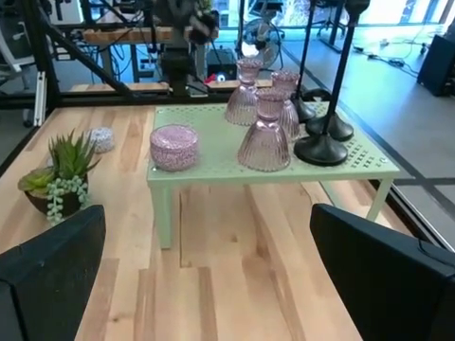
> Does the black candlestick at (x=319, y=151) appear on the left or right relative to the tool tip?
Right
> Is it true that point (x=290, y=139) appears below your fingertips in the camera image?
No
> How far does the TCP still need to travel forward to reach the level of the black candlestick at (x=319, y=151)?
About 286 mm
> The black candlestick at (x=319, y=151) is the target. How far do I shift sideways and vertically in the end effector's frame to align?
162 mm right and 61 mm down
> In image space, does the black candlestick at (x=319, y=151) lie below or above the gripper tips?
Above
